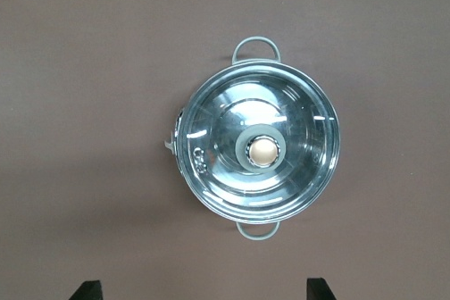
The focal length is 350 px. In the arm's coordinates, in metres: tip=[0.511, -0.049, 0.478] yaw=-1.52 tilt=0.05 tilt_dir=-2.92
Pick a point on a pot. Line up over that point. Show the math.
Pot: pixel (256, 151)
Going straight down, the gripper lands at: (216, 156)
Error right in the image: about 0.053 m
Error up in the image: about 0.022 m
Image right, in the arm's axes = (cos(yaw), sin(yaw)) = (cos(-1.52), sin(-1.52)) = (0.051, -0.999)
Image up, in the arm's axes = (-sin(yaw), cos(yaw)) = (0.999, 0.051)
Move = error right * image right + error up * image up = 0.053 * (0.051, -0.999) + 0.022 * (0.999, 0.051) = (0.025, -0.052) m
Target = tip + move = (0.511, -0.049) + (0.025, -0.052) = (0.536, -0.101) m
Distance to move = sqrt(0.025^2 + (-0.052)^2) = 0.058 m
Already lined up (within 0.02 m)? 0.058 >= 0.02, so no
